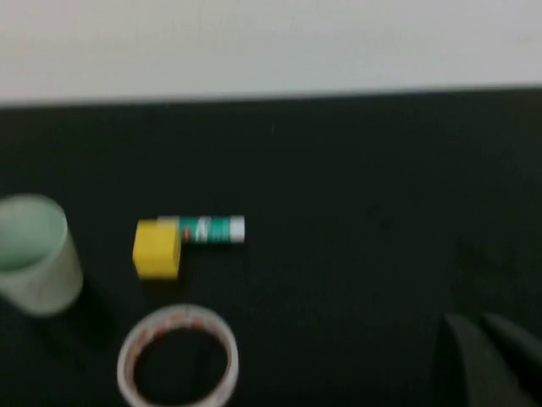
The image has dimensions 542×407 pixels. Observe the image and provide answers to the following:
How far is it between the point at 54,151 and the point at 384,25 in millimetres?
399

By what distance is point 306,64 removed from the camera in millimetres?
624

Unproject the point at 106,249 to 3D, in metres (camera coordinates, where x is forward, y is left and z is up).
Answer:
(0.488, 0.150, -0.038)

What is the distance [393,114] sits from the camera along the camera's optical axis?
2.025 feet

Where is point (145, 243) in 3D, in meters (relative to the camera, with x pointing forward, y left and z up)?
(0.453, 0.105, -0.030)

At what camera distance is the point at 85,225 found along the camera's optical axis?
50.6 centimetres

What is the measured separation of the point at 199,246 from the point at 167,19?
264mm

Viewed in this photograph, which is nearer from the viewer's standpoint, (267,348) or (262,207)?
(267,348)

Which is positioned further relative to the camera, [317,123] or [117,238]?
[317,123]

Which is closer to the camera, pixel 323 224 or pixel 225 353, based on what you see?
pixel 225 353

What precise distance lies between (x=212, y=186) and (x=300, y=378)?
22.0 cm

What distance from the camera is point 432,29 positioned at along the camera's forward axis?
0.60m

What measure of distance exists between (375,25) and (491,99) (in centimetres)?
17.5

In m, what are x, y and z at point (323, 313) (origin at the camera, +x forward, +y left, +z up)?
(0.449, -0.052, -0.091)

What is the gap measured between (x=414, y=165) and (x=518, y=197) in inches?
4.28

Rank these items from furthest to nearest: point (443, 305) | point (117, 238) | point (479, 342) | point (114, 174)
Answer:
point (114, 174) > point (117, 238) > point (443, 305) > point (479, 342)

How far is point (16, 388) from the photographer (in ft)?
1.32

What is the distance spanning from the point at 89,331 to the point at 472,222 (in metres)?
0.38

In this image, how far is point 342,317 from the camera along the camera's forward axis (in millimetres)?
447

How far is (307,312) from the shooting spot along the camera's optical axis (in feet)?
1.48

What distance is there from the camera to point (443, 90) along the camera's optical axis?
64.5cm

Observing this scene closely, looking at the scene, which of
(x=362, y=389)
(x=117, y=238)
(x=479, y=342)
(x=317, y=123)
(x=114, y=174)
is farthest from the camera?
(x=317, y=123)

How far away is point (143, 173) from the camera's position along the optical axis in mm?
550
